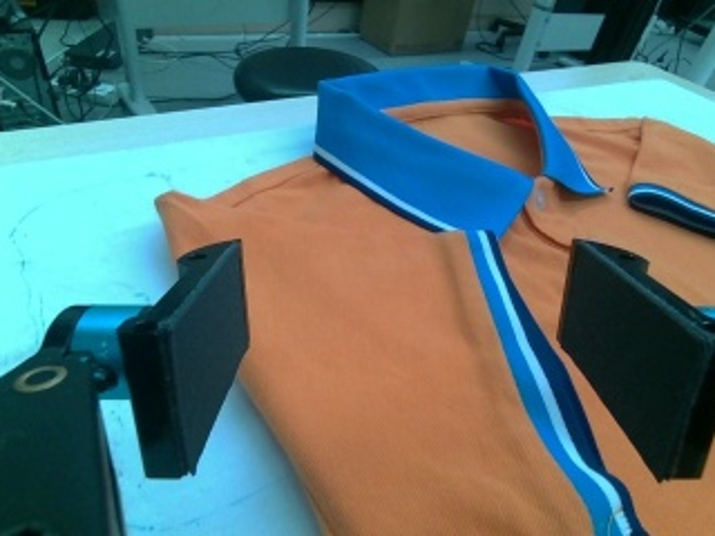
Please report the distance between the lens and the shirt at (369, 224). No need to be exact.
Depth: 25 cm.
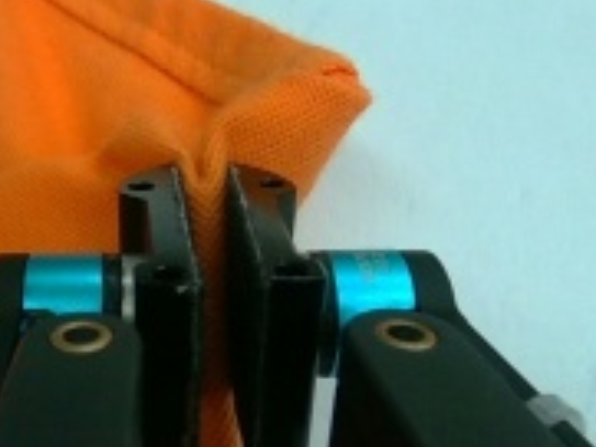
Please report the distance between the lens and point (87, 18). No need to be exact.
Depth: 16 cm.
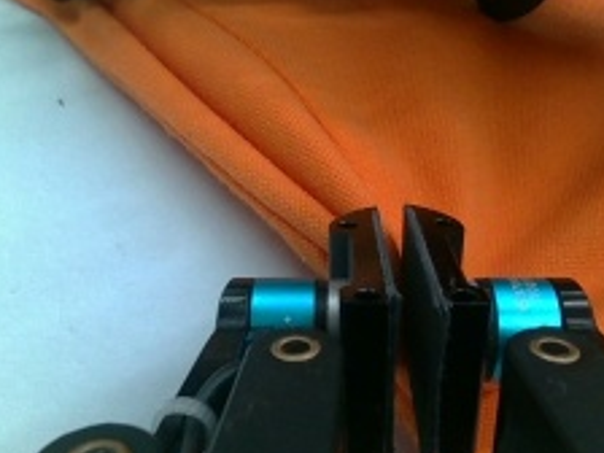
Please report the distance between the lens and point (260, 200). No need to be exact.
Depth: 12 cm.
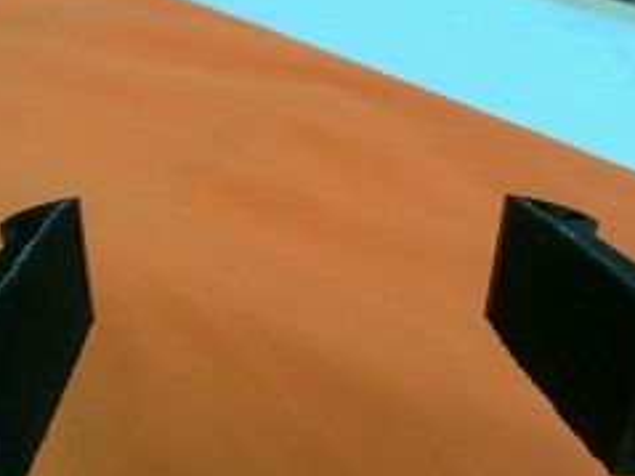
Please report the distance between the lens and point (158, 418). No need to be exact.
Depth: 16 cm.
